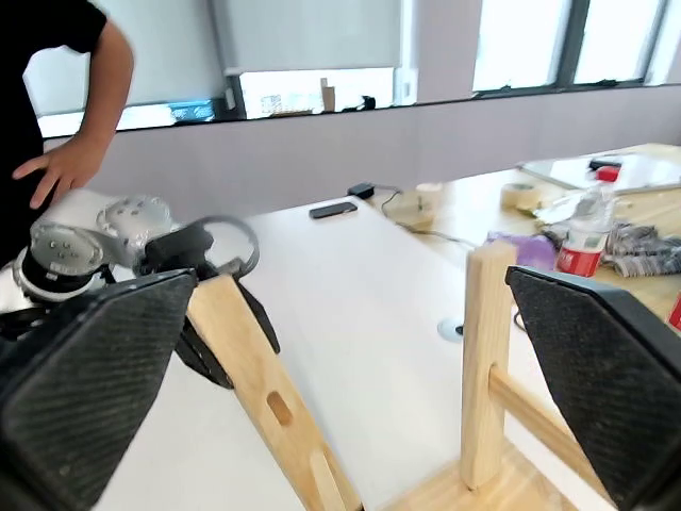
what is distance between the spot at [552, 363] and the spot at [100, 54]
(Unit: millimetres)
Approximately 953 millimetres.
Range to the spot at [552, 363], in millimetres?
Approximately 78 millimetres.
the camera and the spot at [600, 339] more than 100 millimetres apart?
No.
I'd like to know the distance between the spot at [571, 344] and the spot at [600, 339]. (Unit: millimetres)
Approximately 8 millimetres.
